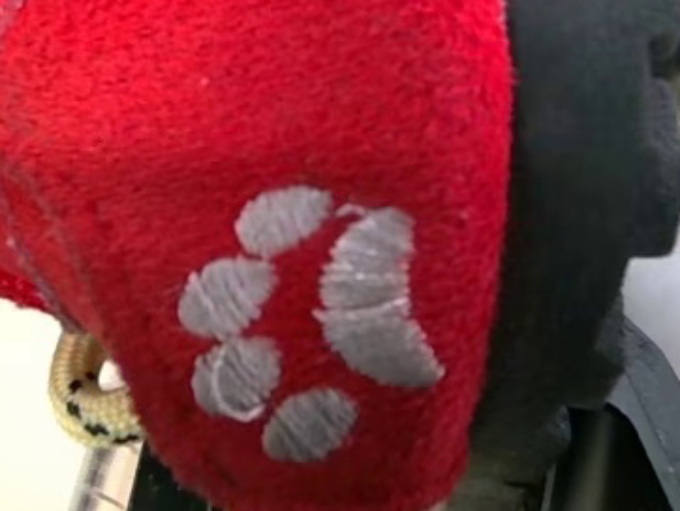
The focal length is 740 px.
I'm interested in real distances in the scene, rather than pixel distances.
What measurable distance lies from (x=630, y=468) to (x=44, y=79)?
6.1cm

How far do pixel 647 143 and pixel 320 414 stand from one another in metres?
0.03

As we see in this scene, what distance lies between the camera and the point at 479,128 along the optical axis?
0.05 m

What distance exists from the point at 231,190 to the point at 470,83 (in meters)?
0.02

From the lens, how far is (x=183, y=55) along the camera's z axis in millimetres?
52

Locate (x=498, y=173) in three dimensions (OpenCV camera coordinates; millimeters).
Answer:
(12, -6, 55)

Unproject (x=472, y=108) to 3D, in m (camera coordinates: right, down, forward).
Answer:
(0.009, -0.011, 0.052)

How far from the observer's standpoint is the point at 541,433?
67mm

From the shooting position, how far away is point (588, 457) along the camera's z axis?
7.3 cm

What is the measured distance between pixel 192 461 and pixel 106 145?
27 millimetres

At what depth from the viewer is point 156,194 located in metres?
0.05

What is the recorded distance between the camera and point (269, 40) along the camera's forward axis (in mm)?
51

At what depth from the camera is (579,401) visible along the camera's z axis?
2.53 inches

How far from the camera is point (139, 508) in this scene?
72mm

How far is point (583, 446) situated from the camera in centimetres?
7.4

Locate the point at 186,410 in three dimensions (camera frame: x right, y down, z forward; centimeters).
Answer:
(-1.2, 1.2, 6.0)

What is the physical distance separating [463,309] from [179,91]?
2.7 cm
